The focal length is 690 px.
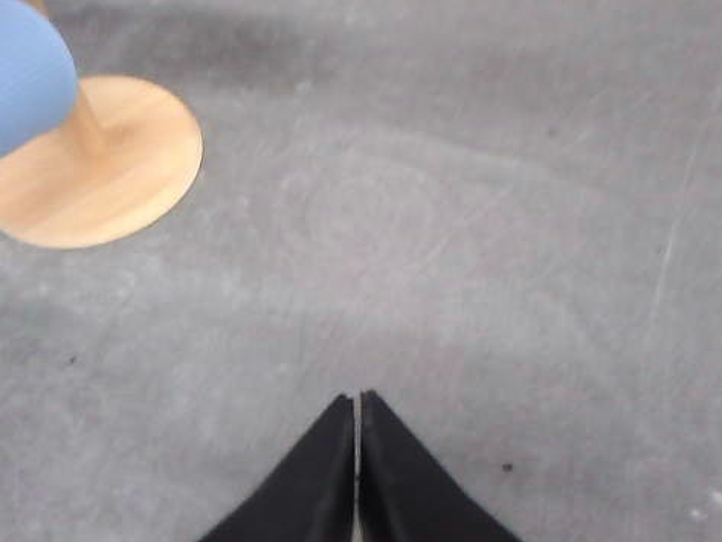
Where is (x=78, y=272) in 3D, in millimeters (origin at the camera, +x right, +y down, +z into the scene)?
(-177, 1, 432)

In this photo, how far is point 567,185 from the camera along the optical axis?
0.463 metres

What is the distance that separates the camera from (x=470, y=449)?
368 millimetres

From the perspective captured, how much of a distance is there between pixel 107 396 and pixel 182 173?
0.159m

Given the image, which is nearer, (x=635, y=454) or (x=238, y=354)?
(x=635, y=454)

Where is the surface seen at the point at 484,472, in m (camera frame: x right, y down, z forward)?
(0.064, 0.104, 0.361)

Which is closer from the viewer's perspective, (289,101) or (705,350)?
(705,350)

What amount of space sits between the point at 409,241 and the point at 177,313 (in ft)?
0.493

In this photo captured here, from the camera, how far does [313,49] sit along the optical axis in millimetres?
543

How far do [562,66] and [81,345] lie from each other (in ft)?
1.294

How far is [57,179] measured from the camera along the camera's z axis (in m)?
0.459

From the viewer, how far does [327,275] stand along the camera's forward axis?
0.428 metres

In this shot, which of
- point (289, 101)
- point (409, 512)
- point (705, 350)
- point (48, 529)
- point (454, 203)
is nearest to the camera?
point (409, 512)

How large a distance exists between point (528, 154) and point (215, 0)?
0.299 metres

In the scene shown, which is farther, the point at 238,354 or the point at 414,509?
the point at 238,354

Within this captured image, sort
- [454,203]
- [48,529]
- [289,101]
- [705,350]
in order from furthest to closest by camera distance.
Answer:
[289,101] > [454,203] > [705,350] > [48,529]

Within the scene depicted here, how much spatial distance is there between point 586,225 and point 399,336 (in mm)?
146

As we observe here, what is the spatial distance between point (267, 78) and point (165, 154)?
107mm

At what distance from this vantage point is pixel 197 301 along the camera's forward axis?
41.8 centimetres

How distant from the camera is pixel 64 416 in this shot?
1.247ft

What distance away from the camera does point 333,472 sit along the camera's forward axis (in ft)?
0.312

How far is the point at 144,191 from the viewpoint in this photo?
1.489 feet

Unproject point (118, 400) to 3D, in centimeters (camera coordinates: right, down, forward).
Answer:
(-13.4, 7.2, 38.4)
